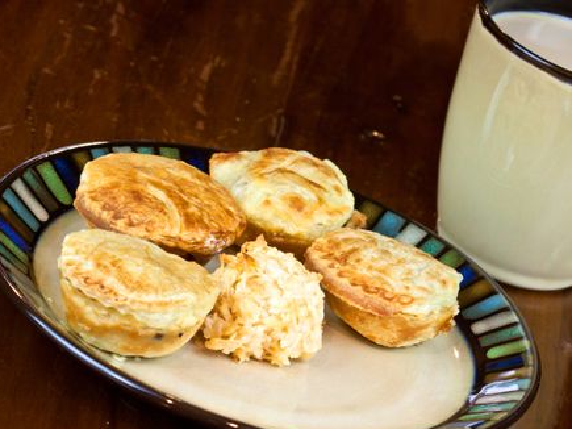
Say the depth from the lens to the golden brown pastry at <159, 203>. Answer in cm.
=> 69.7
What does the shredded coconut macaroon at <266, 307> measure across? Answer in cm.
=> 5.1
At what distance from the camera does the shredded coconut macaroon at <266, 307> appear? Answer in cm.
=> 68.4
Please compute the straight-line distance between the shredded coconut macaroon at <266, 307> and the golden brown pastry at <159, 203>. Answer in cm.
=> 6.3
